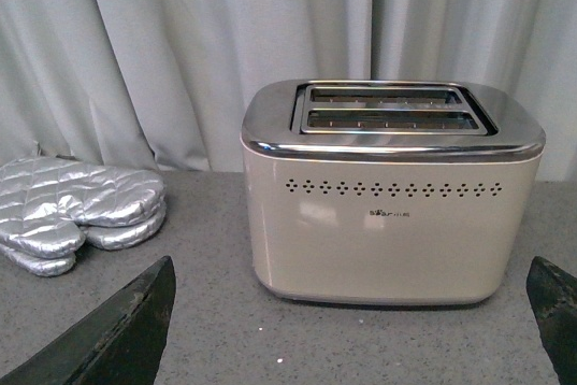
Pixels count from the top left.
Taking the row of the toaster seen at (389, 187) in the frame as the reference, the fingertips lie below it.
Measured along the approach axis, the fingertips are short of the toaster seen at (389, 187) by 21.0 cm.
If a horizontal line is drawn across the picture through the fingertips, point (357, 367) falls below it.
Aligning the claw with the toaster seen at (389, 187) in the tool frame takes 5.5 cm to the right and 11.0 cm down.
